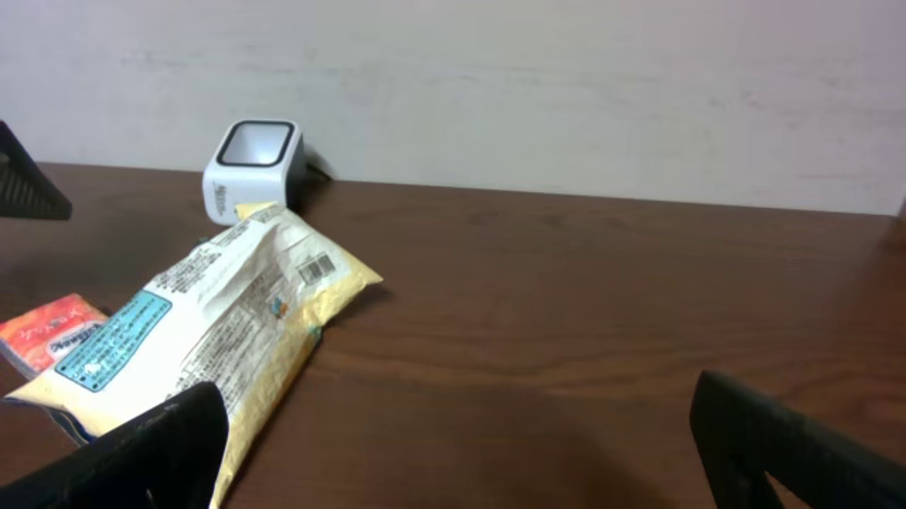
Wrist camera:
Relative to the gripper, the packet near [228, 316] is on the left.
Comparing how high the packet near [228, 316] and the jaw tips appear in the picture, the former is higher.
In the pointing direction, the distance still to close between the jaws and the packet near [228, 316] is 165mm.
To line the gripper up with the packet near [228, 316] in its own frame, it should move 135mm to the left and 80mm down.
